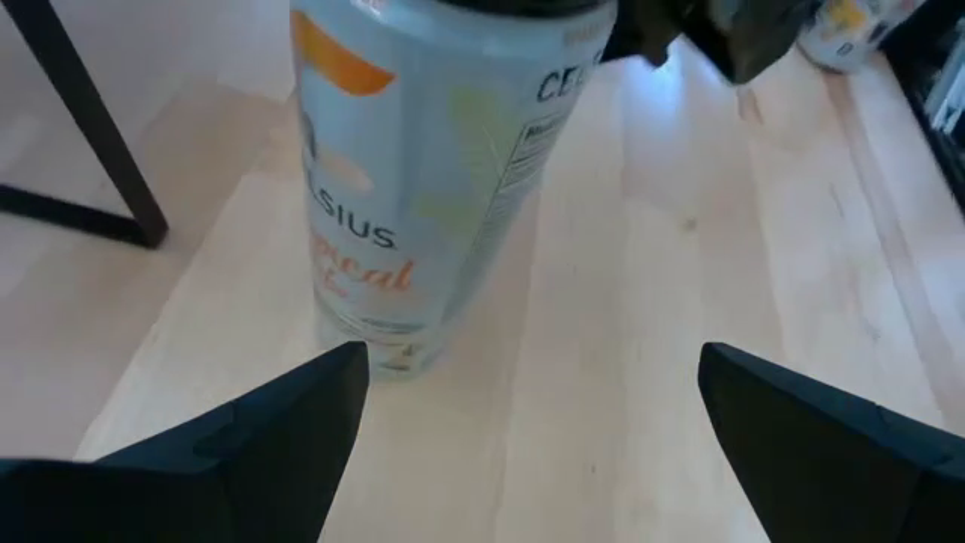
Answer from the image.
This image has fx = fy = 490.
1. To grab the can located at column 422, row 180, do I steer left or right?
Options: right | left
left
